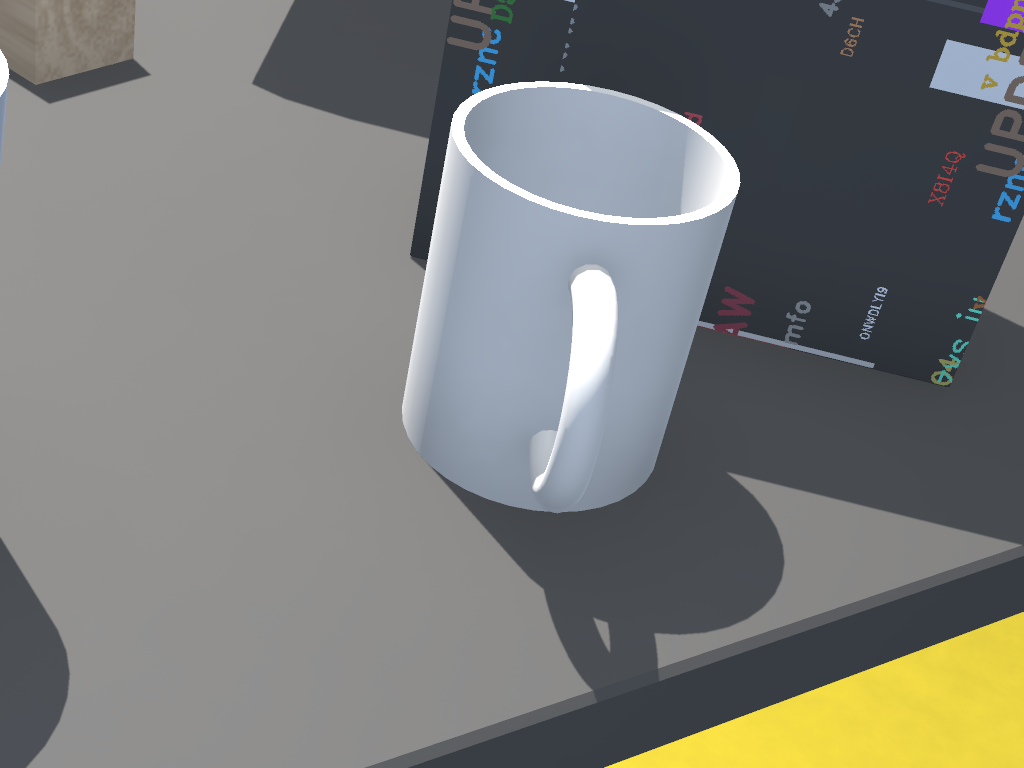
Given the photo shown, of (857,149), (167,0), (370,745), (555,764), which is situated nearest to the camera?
(370,745)

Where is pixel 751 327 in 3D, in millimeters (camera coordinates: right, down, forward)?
(73, -17, 462)

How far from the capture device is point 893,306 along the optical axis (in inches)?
17.72

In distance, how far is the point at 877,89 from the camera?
414 mm

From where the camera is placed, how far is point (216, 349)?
412 mm

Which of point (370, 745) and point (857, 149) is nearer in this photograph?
point (370, 745)

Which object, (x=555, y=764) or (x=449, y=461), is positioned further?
(x=449, y=461)

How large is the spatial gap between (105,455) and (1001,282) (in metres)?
0.315

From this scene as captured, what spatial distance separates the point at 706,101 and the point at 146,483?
185 millimetres

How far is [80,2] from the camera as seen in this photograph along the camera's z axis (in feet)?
1.679

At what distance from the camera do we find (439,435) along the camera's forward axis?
38.1 cm

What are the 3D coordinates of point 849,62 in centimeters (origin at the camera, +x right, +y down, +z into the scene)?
(9.1, -8.7, 41.1)

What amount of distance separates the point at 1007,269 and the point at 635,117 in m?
0.206

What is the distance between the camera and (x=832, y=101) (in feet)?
1.372

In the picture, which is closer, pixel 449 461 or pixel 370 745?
pixel 370 745

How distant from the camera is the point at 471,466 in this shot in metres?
0.378

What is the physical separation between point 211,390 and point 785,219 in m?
0.171

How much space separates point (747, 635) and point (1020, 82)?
0.169 metres

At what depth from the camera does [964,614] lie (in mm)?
408

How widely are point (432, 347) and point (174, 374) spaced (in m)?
0.074

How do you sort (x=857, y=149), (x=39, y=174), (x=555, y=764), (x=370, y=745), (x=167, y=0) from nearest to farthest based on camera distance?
(x=370, y=745) < (x=555, y=764) < (x=857, y=149) < (x=39, y=174) < (x=167, y=0)

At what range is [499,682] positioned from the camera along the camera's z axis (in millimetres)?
332

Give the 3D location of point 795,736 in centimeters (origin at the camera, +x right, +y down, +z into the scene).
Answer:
(28.2, 35.1, 151.0)
